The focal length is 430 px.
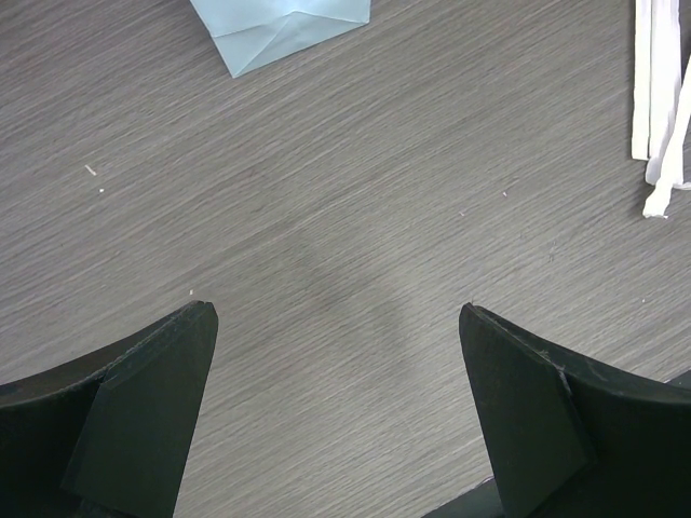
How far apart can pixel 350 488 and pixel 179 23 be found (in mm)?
365

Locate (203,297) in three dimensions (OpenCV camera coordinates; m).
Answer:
(-0.103, 0.026, 0.305)

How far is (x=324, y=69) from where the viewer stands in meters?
0.315

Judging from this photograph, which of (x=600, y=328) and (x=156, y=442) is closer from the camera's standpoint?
(x=156, y=442)

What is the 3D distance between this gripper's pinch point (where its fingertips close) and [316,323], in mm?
157

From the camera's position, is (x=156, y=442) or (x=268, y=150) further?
(x=268, y=150)

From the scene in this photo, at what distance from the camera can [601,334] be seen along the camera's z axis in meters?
0.300

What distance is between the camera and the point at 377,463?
0.972ft

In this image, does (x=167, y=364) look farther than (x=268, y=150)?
No

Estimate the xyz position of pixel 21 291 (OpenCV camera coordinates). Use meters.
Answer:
(-0.239, 0.022, 0.307)

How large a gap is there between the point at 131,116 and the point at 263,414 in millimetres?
241

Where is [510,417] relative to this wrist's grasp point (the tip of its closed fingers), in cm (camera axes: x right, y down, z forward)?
(4.5, 2.1, -4.3)

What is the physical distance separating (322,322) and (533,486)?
0.218 m

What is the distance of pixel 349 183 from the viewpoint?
30.9cm

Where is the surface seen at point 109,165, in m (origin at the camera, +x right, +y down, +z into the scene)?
(-0.176, -0.071, 0.312)

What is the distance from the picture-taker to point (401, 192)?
308mm

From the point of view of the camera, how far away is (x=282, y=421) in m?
0.299

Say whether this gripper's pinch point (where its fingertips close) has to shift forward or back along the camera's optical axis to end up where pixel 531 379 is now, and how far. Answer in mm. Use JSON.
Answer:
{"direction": "back", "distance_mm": 55}

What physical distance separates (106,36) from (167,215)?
0.147m

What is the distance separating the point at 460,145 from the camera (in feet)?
1.016

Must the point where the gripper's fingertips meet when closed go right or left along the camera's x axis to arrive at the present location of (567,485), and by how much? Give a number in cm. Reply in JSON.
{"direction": "right", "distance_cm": 4.5}

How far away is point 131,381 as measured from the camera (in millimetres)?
90

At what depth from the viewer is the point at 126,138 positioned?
0.313m

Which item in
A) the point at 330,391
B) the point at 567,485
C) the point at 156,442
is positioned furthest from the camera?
the point at 330,391

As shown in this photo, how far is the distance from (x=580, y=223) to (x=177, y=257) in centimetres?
29.3

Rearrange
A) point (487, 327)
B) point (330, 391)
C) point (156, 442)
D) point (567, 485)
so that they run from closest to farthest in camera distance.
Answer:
point (567, 485) < point (156, 442) < point (487, 327) < point (330, 391)

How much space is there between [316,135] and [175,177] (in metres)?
0.109
